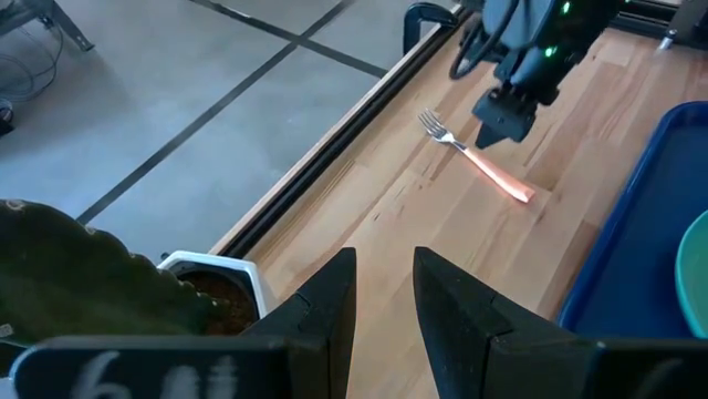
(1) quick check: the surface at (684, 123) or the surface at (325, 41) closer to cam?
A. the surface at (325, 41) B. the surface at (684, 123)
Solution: B.
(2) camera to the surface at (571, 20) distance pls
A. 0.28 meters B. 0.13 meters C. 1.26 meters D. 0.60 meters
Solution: A.
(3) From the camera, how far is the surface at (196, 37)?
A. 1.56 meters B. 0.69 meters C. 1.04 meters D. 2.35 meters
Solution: D.
